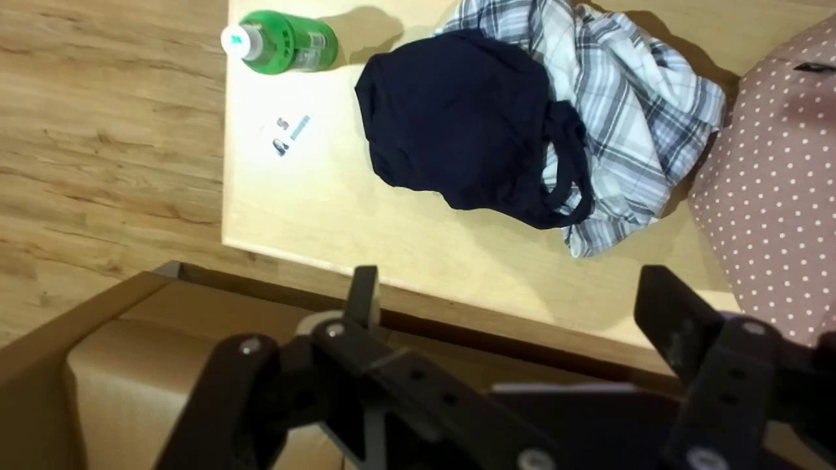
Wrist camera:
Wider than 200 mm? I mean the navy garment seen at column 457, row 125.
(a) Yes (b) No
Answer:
a
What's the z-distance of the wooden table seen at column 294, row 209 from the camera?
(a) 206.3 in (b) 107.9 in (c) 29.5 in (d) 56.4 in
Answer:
c
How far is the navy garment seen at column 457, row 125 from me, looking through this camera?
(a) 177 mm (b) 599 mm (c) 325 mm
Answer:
b
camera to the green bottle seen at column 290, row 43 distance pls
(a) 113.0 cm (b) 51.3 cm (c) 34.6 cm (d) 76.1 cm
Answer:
b
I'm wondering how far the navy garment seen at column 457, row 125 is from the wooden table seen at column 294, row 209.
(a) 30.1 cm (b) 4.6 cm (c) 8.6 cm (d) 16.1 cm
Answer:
a
